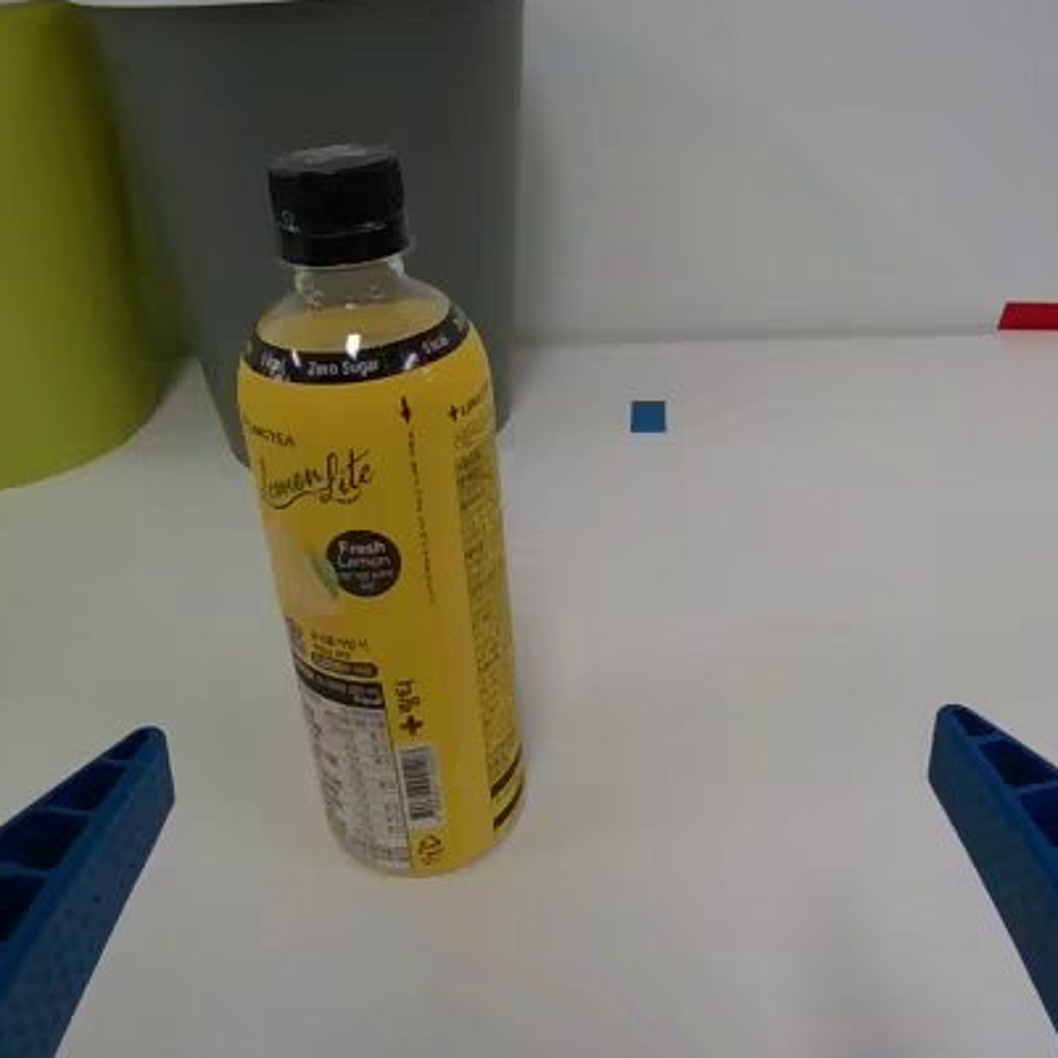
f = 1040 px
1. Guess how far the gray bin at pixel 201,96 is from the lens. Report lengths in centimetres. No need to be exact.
About 41 centimetres.
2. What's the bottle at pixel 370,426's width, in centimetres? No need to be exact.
I'd say 6 centimetres.
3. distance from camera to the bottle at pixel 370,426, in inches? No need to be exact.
That's 9 inches.
